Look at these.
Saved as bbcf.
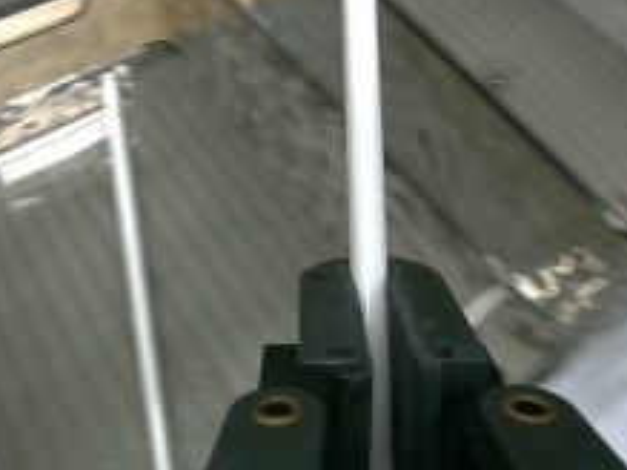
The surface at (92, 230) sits 26.2 cm from the camera.
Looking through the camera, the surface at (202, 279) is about 24.8 cm away.
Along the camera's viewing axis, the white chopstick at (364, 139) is 10.1 cm out.
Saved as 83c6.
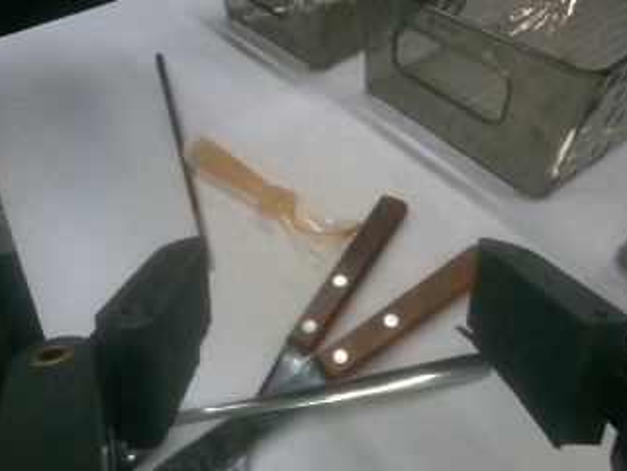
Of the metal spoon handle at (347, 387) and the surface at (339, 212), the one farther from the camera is the surface at (339, 212).
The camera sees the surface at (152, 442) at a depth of 7.1 cm.
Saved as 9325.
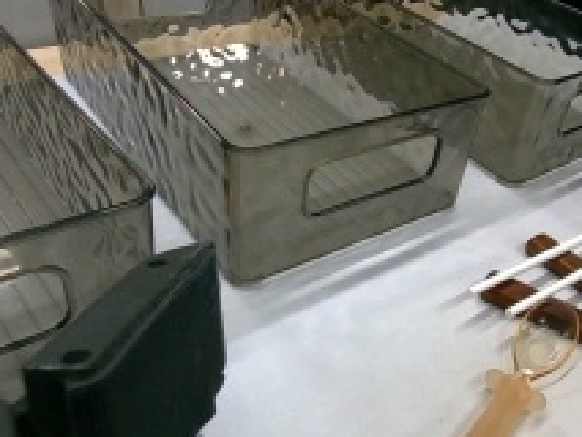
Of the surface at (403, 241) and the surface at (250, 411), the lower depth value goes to the surface at (250, 411).
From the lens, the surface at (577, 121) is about 37.3 cm away.
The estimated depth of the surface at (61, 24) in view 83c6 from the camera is 42.5 cm.
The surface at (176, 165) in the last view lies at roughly 30.3 cm from the camera.
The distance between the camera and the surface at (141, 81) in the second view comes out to 34.7 cm.
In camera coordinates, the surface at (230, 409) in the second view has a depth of 16.7 cm.
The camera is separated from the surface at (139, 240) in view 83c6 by 23.9 cm.
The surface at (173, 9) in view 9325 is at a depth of 47.3 cm.
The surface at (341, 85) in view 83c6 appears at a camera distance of 32.1 cm.
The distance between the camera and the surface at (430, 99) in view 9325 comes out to 34.6 cm.
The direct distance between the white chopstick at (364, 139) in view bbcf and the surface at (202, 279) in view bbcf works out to 16.0 cm.
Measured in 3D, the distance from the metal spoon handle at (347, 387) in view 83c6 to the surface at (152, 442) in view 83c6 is 11.2 cm.
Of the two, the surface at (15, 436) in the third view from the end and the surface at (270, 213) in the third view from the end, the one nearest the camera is the surface at (15, 436) in the third view from the end.
